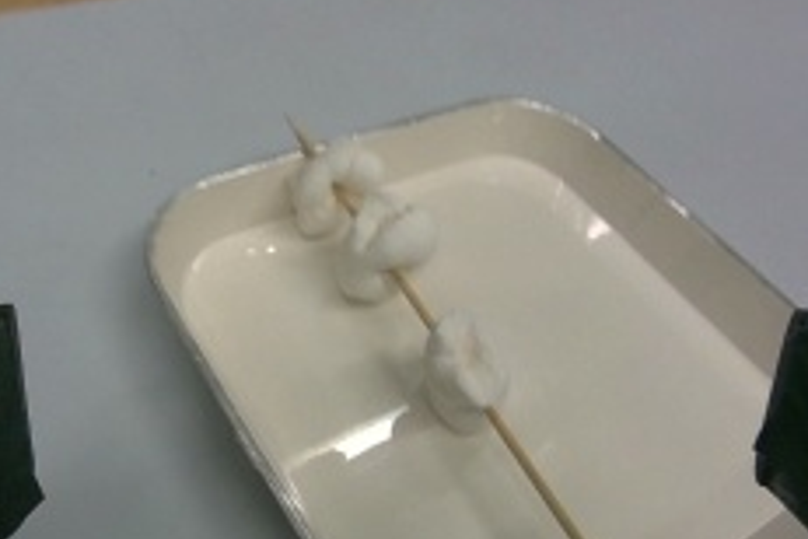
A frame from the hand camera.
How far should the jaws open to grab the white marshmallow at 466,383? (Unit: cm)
1.7 cm
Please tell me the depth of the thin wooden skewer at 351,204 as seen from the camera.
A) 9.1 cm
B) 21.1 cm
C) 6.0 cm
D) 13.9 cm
B)
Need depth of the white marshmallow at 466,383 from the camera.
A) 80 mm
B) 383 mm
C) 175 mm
C)
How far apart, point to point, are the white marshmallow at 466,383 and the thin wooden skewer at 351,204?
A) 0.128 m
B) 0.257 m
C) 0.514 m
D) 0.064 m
D)
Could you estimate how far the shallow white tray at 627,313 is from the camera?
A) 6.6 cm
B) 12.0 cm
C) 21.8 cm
C)
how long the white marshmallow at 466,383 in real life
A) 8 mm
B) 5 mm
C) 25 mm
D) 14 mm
C)
